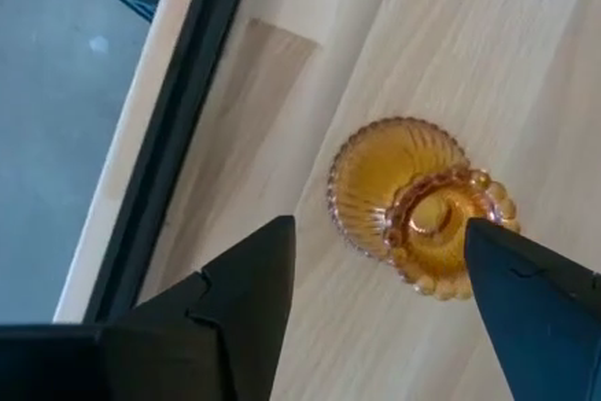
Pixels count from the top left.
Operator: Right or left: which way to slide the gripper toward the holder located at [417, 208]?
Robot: right
